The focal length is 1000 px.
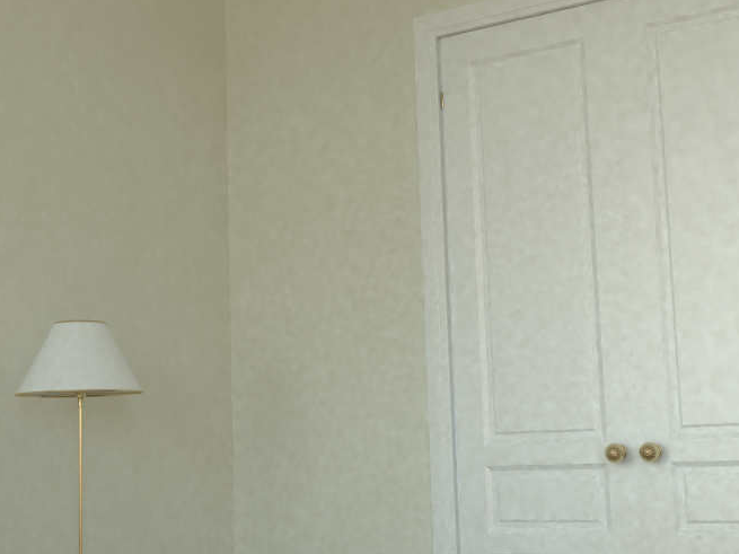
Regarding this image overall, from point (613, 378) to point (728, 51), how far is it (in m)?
1.21

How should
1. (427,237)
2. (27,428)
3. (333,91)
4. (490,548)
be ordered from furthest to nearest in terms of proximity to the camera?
(333,91), (427,237), (490,548), (27,428)

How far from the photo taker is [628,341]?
3.49 meters

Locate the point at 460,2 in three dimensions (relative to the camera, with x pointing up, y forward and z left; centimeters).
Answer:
(108, 400, -36)

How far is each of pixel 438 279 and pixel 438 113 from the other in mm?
660

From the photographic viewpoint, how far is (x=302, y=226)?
168 inches

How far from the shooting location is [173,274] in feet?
13.5

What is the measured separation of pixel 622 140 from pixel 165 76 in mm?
1885

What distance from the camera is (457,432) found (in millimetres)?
3794

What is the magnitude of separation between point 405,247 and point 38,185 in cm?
136

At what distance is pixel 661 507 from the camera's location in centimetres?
336

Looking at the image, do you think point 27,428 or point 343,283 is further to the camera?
point 343,283

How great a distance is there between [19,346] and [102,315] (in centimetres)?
39

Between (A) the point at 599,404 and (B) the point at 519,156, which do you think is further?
(B) the point at 519,156

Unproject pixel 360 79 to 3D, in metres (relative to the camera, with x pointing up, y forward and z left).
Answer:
(0.82, 4.20, 0.03)

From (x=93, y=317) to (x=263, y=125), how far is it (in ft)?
3.94

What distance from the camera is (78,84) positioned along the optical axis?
3.80 metres

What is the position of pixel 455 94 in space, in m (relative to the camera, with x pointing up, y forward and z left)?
(0.72, 3.97, -0.34)

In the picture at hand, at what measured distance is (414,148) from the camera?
13.2 feet

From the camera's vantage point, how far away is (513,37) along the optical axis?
387 centimetres

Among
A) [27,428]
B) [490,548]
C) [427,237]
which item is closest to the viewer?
[27,428]

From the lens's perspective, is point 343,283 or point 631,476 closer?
point 631,476

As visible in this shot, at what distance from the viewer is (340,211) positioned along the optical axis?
418 centimetres
